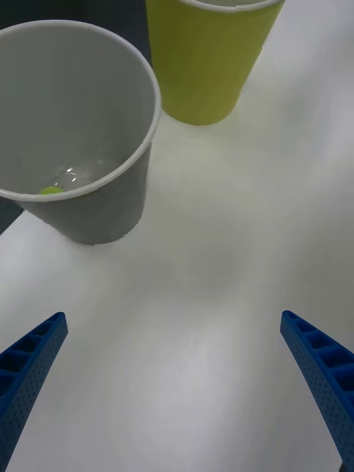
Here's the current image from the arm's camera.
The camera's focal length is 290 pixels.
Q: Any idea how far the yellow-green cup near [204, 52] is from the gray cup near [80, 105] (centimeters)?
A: Measured point to point, the yellow-green cup near [204, 52] and the gray cup near [80, 105] are 18.3 centimeters apart.
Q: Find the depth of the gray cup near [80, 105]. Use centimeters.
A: In camera coordinates, the gray cup near [80, 105] has a depth of 39.6 centimeters.
